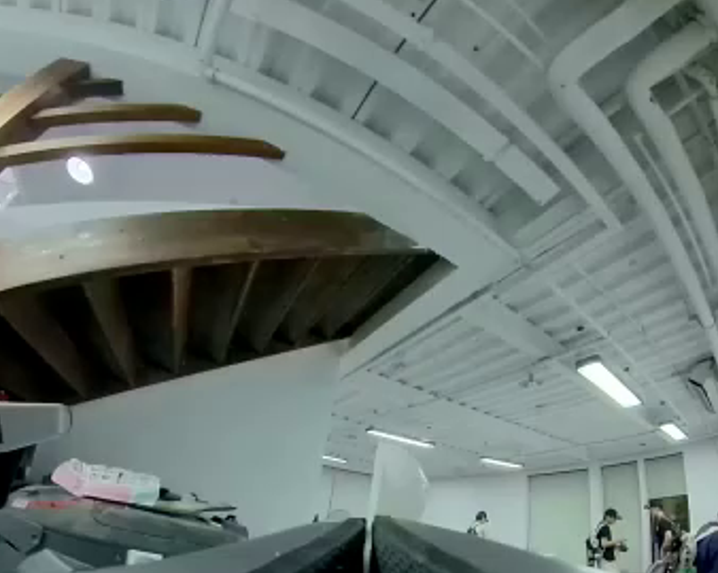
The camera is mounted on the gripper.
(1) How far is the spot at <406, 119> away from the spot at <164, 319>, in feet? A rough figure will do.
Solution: Approximately 4 feet.
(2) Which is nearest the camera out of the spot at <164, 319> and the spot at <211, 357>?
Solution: It's the spot at <164, 319>.
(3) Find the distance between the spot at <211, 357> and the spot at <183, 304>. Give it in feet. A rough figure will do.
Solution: Straight line: 3 feet.
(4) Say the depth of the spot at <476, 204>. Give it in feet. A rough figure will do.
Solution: Roughly 5 feet.
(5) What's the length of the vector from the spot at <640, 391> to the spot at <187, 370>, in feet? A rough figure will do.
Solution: I get 14 feet.
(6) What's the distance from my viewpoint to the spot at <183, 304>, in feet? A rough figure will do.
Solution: 4 feet or so.
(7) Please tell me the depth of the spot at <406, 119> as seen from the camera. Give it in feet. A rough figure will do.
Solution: Roughly 4 feet.
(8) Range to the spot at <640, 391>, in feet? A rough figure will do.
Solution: Close to 9 feet.
